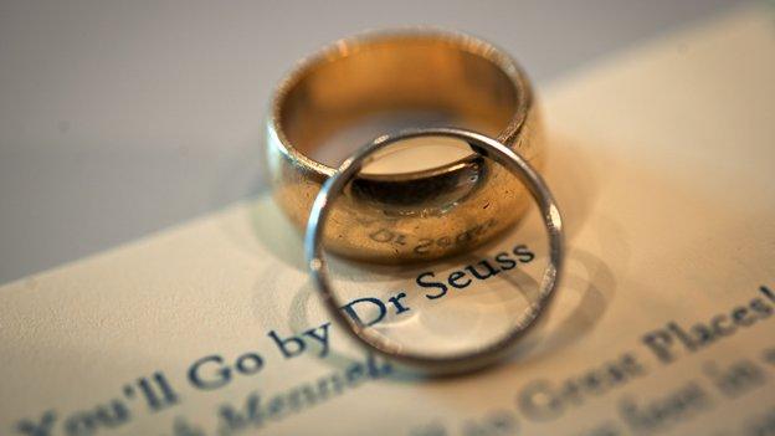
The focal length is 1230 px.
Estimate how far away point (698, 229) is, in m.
0.099
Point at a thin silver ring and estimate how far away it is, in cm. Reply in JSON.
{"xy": [391, 347], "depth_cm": 9.0}
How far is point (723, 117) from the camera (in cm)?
11.1
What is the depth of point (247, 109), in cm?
11.9
